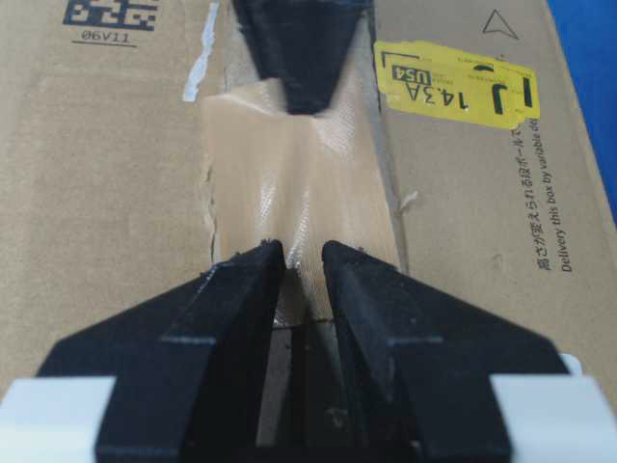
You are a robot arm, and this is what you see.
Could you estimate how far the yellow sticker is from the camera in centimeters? about 22.0 cm
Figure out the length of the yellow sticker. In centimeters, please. about 6.1 cm
